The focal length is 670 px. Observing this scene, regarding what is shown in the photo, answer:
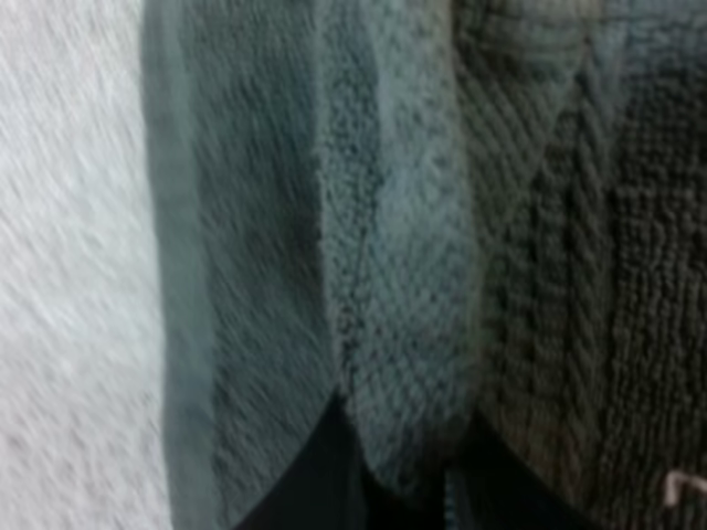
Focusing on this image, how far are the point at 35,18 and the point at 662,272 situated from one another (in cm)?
15.8

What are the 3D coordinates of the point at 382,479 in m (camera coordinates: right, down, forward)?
(0.003, 0.032, 0.105)

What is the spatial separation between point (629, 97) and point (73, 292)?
5.81 inches

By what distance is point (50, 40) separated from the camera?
0.171 m

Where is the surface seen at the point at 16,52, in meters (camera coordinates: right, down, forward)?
(-0.089, -0.057, 0.174)

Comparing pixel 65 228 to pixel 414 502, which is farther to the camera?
pixel 65 228

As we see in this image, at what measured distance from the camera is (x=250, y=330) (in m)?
0.167

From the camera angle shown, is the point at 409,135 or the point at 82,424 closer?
the point at 409,135

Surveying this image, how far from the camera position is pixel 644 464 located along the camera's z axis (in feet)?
0.470

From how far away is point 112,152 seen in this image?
174 millimetres

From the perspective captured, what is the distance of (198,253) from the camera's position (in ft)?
0.556

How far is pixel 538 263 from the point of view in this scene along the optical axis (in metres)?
0.142

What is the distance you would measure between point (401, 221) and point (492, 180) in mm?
36

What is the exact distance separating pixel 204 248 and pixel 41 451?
0.090m

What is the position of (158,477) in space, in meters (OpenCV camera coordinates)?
(-0.057, 0.057, 0.191)

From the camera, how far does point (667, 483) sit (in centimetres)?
14.3

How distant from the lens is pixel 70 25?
169mm

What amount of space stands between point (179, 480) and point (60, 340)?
0.170ft

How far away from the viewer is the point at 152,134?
169 mm

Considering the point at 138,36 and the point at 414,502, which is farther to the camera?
the point at 138,36
